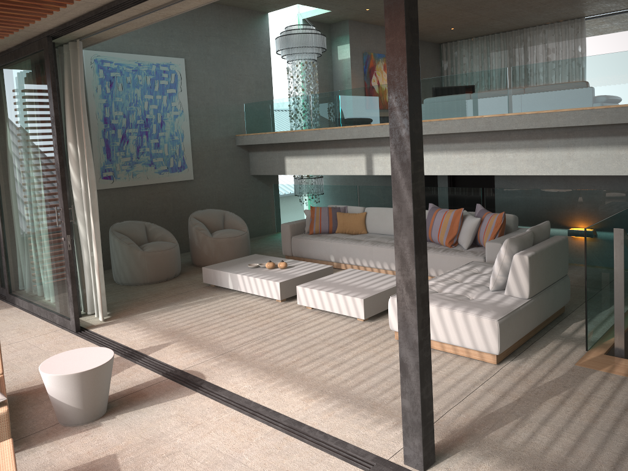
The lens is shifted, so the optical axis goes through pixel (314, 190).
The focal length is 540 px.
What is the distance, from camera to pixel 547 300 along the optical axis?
4.70 m

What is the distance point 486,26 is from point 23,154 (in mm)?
10844

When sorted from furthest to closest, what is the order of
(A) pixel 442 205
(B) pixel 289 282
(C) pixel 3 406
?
(A) pixel 442 205 > (B) pixel 289 282 > (C) pixel 3 406

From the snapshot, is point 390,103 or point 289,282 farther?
point 289,282

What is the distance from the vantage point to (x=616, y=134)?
19.7 feet

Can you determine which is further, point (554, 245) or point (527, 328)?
point (554, 245)

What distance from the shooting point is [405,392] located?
2.88 metres

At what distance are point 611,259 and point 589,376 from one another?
129 centimetres

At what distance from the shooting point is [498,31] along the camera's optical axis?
13900 mm

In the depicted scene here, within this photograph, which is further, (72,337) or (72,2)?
(72,337)

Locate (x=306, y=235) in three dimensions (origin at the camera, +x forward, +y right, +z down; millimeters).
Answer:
(7917, -103, 660)

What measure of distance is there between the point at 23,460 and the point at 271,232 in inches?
299

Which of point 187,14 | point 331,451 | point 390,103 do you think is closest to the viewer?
point 390,103

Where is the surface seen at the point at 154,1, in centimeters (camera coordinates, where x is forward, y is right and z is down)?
(433, -127, -150)

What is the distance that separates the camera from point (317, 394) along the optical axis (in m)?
3.81

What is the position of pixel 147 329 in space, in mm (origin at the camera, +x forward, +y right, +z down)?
(5407, -1661, 1387)

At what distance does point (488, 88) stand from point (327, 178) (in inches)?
193

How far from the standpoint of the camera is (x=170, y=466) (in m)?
3.08

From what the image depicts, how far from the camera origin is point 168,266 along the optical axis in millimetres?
7332

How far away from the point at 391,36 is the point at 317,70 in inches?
358

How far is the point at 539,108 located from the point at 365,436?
4.68 metres

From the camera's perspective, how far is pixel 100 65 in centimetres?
808

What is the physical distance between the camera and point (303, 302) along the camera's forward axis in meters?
5.71
